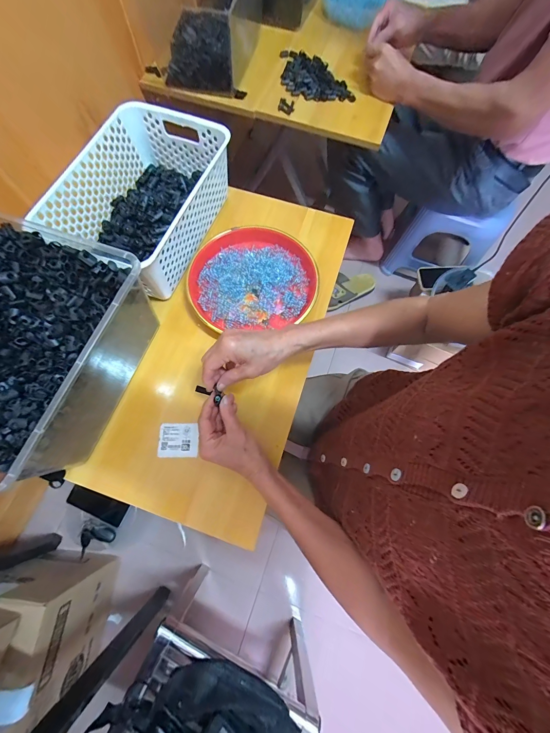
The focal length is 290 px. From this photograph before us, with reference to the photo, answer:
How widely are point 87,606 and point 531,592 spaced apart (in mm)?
887

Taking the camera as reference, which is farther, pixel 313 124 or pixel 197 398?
pixel 313 124

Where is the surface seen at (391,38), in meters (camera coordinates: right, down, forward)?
(0.283, -0.797, 0.695)

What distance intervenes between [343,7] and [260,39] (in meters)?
0.233

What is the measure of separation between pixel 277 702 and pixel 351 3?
1.562 metres

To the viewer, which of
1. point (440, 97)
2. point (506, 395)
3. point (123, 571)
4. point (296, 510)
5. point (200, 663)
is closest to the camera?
point (506, 395)

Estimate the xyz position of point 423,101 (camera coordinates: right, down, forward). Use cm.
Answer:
(33.3, -59.5, 64.3)

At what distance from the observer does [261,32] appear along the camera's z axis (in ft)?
2.535

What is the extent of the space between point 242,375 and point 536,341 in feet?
0.911

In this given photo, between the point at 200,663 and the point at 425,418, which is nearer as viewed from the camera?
the point at 425,418

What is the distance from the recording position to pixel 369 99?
27.07 inches

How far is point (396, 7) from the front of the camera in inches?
24.82

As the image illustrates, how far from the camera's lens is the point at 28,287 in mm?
372

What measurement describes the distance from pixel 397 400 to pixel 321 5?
3.843 feet

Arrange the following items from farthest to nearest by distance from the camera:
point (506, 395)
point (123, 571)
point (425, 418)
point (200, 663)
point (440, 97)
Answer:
point (123, 571) > point (440, 97) > point (200, 663) > point (425, 418) > point (506, 395)

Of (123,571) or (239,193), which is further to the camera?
(123,571)

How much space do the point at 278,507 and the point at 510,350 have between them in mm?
291

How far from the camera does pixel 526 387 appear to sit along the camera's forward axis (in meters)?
0.192

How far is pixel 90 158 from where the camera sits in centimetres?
46.9

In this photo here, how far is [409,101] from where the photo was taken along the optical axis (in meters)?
0.662

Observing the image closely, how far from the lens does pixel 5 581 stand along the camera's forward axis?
59.5cm

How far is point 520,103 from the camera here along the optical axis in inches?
21.08

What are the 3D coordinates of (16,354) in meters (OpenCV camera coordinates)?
(-0.330, -0.016, 0.365)
